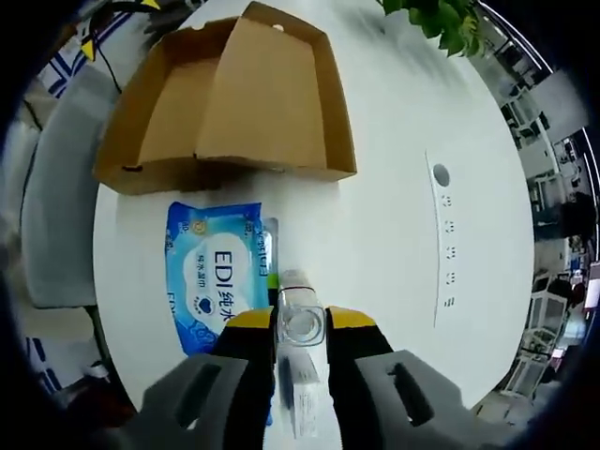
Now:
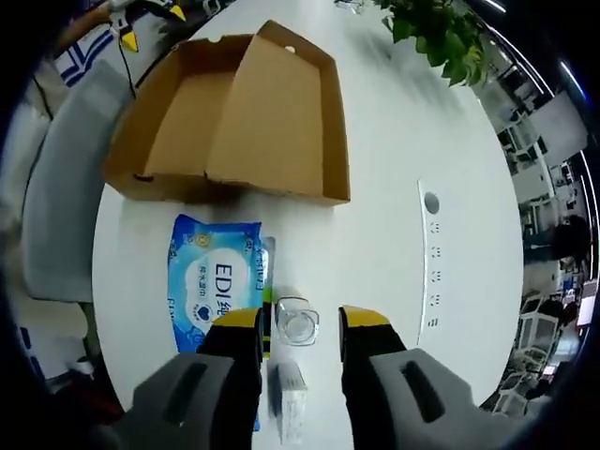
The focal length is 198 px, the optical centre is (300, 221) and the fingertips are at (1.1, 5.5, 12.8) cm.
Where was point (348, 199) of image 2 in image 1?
[354, 171]
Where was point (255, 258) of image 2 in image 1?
[256, 241]
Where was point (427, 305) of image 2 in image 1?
[443, 283]
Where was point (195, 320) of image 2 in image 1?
[197, 313]
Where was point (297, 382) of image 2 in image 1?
[310, 375]
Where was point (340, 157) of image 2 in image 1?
[342, 129]
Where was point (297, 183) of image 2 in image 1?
[297, 156]
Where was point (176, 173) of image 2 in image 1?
[165, 159]
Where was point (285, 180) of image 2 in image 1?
[283, 154]
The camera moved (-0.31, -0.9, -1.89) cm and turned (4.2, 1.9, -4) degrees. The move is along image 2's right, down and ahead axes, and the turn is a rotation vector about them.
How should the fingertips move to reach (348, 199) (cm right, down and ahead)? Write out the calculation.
Same point in image 1: (354, 171)
Lens distortion: small
With the camera's turn undone = (354, 171) rotated by (-4.2, -1.9, 4) degrees = (349, 190)
Disparity in y = 190 - 199 = -9 px, too small to triangulate
Depth ≈ 22.5 cm
Right of the camera = (x - centre x) · depth / focal length = (348 - 300) · 22.5 / 198 = 5.5 cm
Down from the camera = (y - centre y) · depth / focal length = (199 - 221) · 22.5 / 198 = -2.5 cm
From the fingertips = (right, down, depth) - fingertips = (5.5, -2.5, 22.5) - (1.1, 5.5, 12.8) = (4.4, -8.0, 9.7) cm
Between the fingers? no
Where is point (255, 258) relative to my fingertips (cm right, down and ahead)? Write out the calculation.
Same point in image 1: (256, 241)
Lens distortion: small
With the camera's turn undone = (256, 241) rotated by (-4.2, -1.9, 4) degrees = (247, 253)
Disparity in x = 247 - 255 = -8 px, too small to triangulate
Depth ≈ 20.4 cm
Right of the camera ≈ -4.8 cm
Down from the camera ≈ 3.9 cm
From the fingertips = (right, down, depth) - fingertips = (-4.8, 3.9, 20.4) - (1.1, 5.5, 12.8) = (-5.9, -1.6, 7.6) cm
Between the fingers? no
